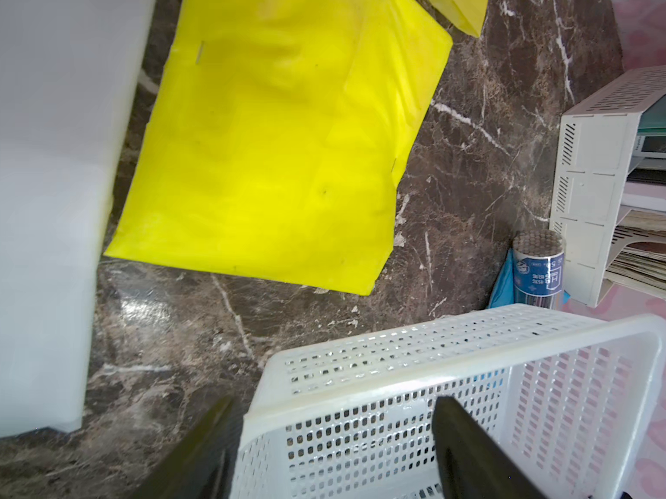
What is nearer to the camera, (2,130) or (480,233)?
(2,130)

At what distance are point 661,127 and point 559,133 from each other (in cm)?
10.9

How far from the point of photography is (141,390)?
21.8cm

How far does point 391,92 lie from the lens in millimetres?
226

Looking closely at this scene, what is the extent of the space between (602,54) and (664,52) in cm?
11.2

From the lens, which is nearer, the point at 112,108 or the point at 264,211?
the point at 112,108

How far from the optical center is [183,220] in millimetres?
185

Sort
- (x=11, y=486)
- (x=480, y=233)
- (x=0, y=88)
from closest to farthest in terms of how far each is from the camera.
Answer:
(x=0, y=88)
(x=11, y=486)
(x=480, y=233)

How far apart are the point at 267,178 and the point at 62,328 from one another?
139 millimetres

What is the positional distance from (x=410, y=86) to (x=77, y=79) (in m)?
0.221

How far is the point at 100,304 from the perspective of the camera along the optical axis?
190 mm

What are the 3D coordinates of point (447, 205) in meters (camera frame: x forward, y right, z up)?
(0.352, 0.141, 0.051)

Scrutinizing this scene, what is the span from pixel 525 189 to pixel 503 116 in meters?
0.135

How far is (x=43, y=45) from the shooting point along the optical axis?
0.465 feet

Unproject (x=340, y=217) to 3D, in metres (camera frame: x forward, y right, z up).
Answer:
(0.240, 0.006, 0.025)

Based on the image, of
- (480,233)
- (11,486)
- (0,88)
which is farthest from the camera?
(480,233)

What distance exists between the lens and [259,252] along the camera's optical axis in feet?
0.720

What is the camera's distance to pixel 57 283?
15.8 cm

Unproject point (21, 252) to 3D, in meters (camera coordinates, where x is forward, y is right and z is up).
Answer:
(0.150, -0.158, -0.001)

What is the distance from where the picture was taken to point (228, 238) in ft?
0.667

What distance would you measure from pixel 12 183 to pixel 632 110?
0.629 metres

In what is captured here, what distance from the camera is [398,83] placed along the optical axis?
0.229m
